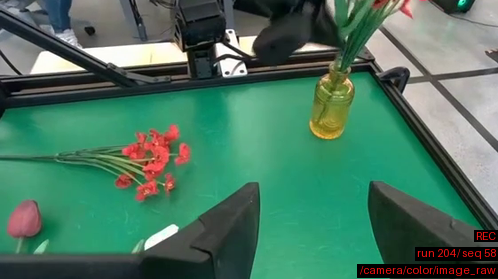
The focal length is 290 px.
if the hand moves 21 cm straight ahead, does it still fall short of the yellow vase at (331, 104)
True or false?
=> True.
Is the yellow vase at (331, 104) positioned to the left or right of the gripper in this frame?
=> Right.
